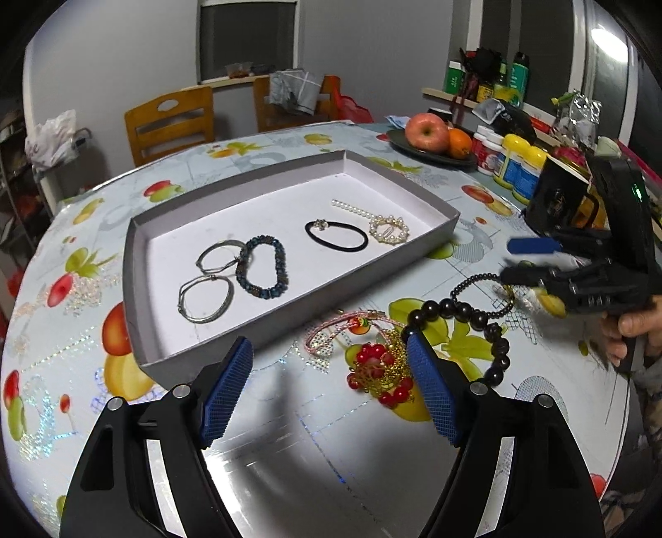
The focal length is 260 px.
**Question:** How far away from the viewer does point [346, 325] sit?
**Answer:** About 17.8 centimeters from the camera.

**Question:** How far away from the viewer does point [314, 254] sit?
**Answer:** About 22.6 centimeters from the camera.

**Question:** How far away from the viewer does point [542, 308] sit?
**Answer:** About 19.2 centimeters from the camera.

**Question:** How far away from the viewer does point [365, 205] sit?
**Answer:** About 29.1 centimeters from the camera.

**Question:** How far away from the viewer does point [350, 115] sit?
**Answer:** About 108.0 centimeters from the camera.

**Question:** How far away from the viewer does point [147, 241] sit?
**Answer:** About 23.0 centimeters from the camera.

